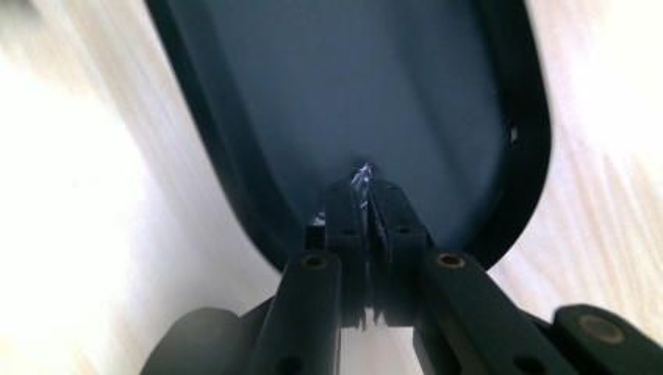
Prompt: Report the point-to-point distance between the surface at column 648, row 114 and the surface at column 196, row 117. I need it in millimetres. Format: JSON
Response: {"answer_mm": 250}

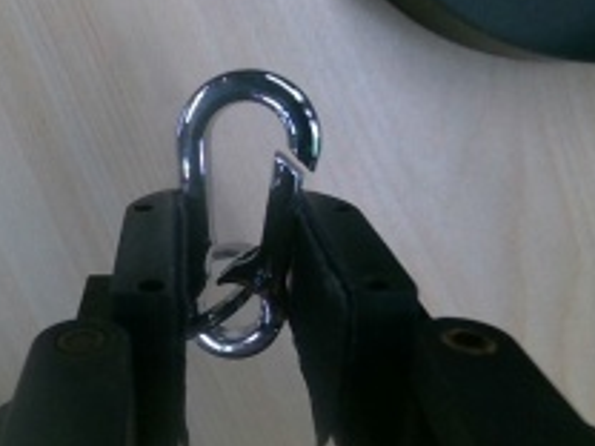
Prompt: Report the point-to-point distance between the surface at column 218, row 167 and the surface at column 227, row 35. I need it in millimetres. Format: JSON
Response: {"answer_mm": 37}

